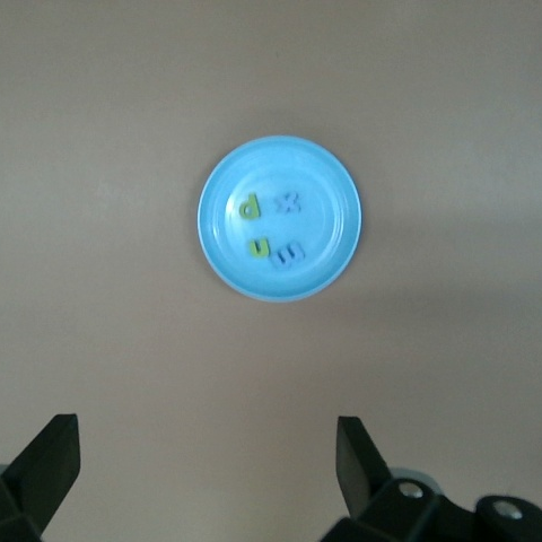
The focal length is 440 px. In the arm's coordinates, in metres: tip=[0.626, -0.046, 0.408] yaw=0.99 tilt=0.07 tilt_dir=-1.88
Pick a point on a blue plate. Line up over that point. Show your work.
Blue plate: pixel (280, 211)
Going straight down, the gripper lands at: (248, 291)
Offset right in the image ≈ 0.042 m
Offset up in the image ≈ 0.100 m
Image right, in the arm's axes = (cos(yaw), sin(yaw)) = (cos(0.99), sin(0.99)) = (0.549, 0.836)
Image up, in the arm's axes = (-sin(yaw), cos(yaw)) = (-0.836, 0.549)
Move = offset right · image right + offset up · image up = 0.042 · (0.549, 0.836) + 0.100 · (-0.836, 0.549) = (-0.061, 0.090) m
Target = tip + move = (0.626, -0.046) + (-0.061, 0.090) = (0.565, 0.044) m
Length of the move = √((-0.061)² + 0.090²) = 0.109 m
Lined up to begin with (within 0.02 m)? 0.109 ≥ 0.02, so no
